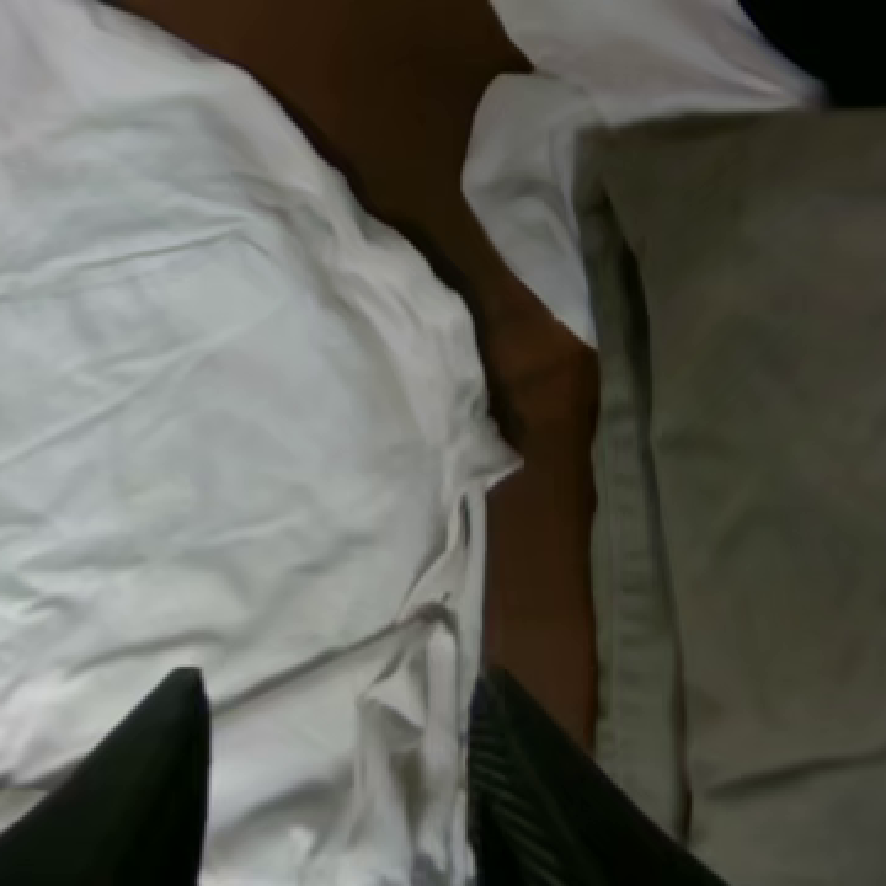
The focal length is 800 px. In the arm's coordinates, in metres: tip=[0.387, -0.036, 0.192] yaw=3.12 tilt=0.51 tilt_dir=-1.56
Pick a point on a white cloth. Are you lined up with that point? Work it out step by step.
White cloth: at (28, 434)
Where the gripper would land: (351, 579)
Offset right in the picture ≈ -0.122 m
Offset up in the picture ≈ 0.053 m
Picture right, in the arm's axes = (cos(yaw), sin(yaw)) = (cos(3.12), sin(3.12)) = (-1.000, 0.022)
Picture up, in the arm's axes = (-sin(yaw), cos(yaw)) = (-0.022, -1.000)
Move = offset right × picture right + offset up × picture up = -0.122 × (-1.000, 0.022) + 0.053 × (-0.022, -1.000) = (0.121, -0.056) m
New position = tip + move = (0.387, -0.036) + (0.121, -0.056) = (0.508, -0.092) m
Distance to move = √(0.121² + (-0.056)²) = 0.133 m
Lined up (within 0.02 m)? 0.133 ≥ 0.02, so no
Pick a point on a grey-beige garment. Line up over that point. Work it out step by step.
Grey-beige garment: at (865, 579)
Where the gripper would land: (351, 579)
Offset right in the picture ≈ 0.152 m
Offset up in the picture ≈ 0.007 m
Picture right, in the arm's axes = (cos(yaw), sin(yaw)) = (cos(3.12), sin(3.12)) = (-1.000, 0.022)
Picture up, in the arm's axes = (-sin(yaw), cos(yaw)) = (-0.022, -1.000)
Move = offset right × picture right + offset up × picture up = 0.152 × (-1.000, 0.022) + 0.007 × (-0.022, -1.000) = (-0.152, -0.004) m
New position = tip + move = (0.387, -0.036) + (-0.152, -0.004) = (0.235, -0.040) m
Distance to move = √((-0.152)² + (-0.004)²) = 0.152 m
Lined up to begin with (within 0.02 m)? 0.152 ≥ 0.02, so no
